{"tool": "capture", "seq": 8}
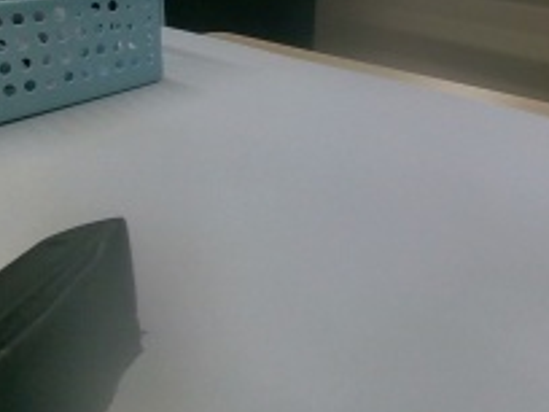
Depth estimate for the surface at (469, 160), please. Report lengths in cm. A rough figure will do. 37
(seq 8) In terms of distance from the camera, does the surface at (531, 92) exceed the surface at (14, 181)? yes
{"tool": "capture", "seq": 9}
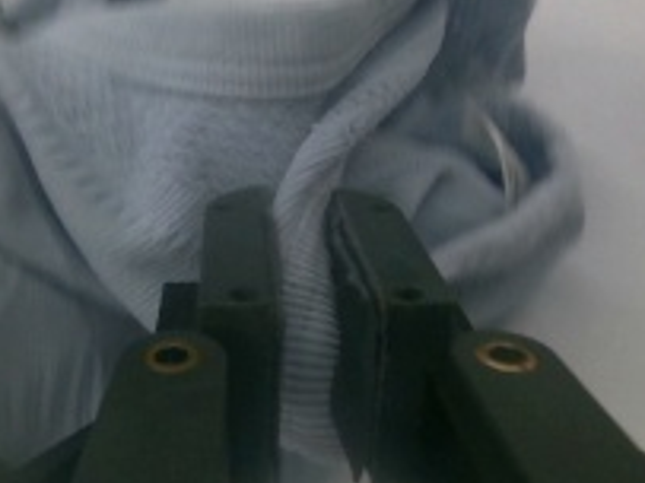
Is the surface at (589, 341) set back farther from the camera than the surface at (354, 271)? yes
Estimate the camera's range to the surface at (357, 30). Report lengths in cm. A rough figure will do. 13
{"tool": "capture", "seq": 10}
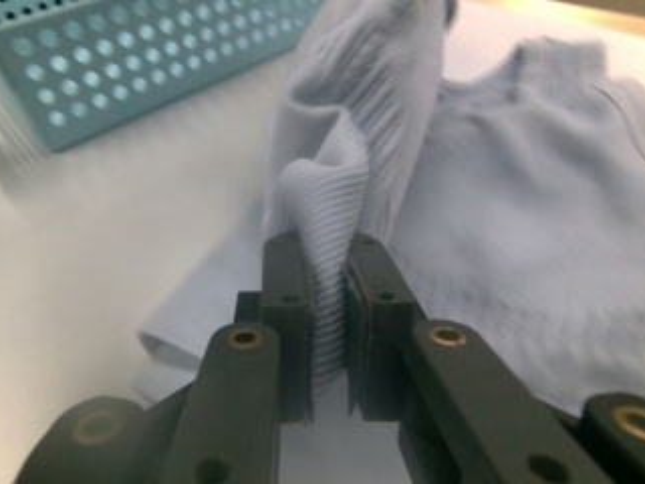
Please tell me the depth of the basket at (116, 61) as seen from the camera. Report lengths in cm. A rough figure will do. 28
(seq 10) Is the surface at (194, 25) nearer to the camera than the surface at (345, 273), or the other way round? surface at (345, 273)
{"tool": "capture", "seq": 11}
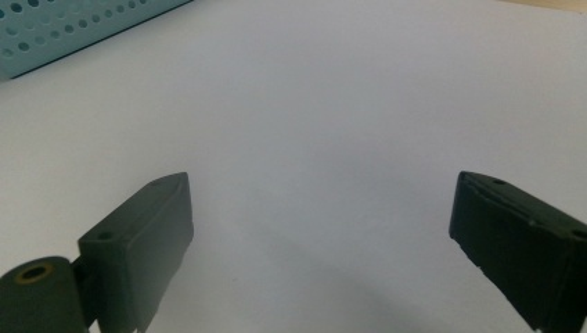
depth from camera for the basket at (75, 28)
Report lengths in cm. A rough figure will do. 32
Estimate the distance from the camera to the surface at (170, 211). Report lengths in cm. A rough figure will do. 8
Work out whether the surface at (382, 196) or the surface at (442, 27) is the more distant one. surface at (442, 27)
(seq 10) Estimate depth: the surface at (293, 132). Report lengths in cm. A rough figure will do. 15
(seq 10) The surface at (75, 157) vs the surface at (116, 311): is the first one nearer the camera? no
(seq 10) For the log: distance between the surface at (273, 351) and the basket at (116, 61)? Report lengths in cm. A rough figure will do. 28
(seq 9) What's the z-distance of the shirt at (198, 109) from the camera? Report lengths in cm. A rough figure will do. 12
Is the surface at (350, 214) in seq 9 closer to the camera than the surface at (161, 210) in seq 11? no
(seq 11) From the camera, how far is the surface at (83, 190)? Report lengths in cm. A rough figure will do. 19
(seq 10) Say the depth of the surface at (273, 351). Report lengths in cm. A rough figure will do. 7
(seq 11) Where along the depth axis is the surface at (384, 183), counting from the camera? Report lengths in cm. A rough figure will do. 18
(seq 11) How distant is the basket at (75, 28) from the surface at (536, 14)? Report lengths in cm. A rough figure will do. 48
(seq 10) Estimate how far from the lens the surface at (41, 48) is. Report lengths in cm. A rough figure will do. 24
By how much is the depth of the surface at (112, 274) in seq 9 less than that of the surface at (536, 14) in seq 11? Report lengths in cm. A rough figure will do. 18
